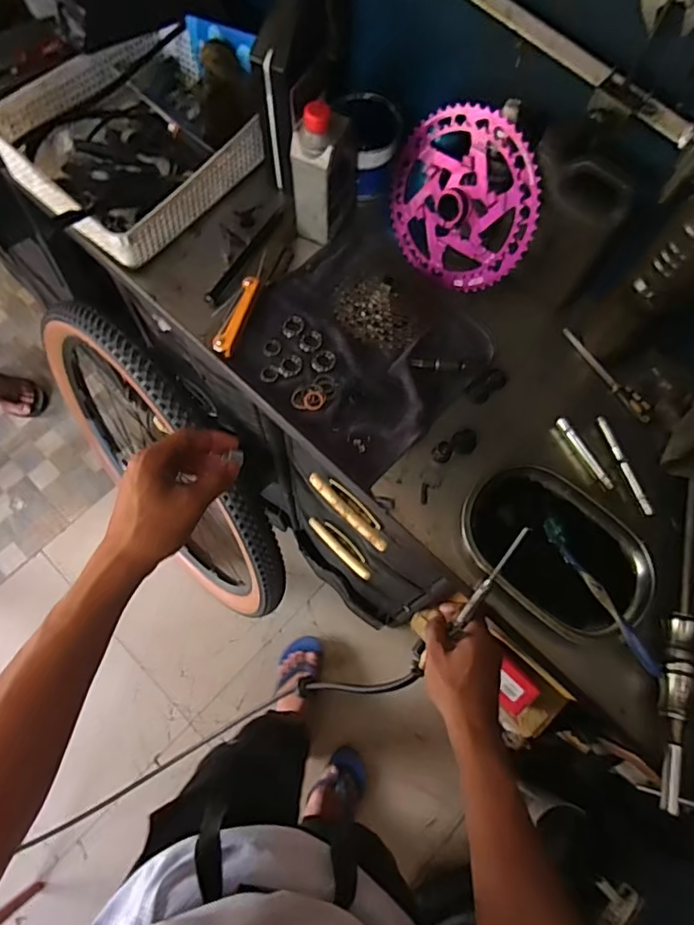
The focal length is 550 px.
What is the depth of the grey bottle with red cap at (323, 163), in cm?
69.3
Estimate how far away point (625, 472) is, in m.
0.655
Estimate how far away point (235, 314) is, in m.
0.674
